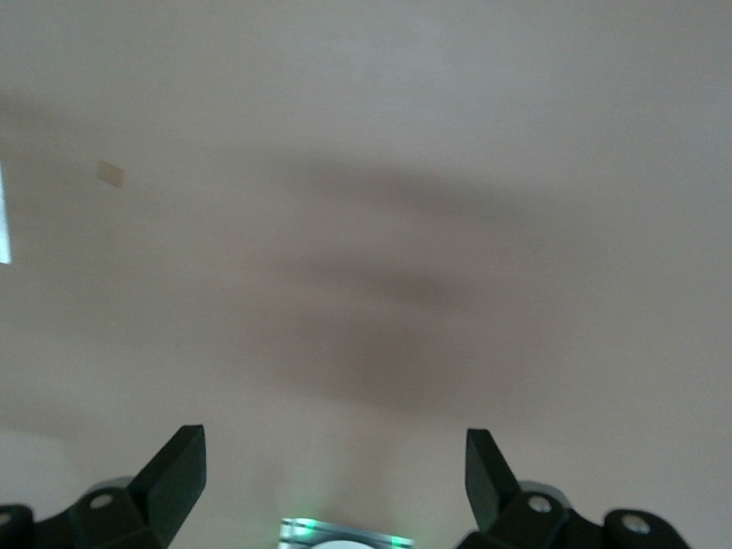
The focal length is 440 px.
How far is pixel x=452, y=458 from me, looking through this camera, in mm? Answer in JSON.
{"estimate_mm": 595}
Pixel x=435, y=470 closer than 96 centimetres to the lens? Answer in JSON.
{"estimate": true}
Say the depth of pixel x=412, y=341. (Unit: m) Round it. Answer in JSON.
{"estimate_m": 0.54}
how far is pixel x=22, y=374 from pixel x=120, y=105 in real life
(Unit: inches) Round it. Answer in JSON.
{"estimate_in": 16}
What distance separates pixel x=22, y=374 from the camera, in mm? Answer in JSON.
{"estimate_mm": 599}
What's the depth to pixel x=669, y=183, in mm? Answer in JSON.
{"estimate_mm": 452}
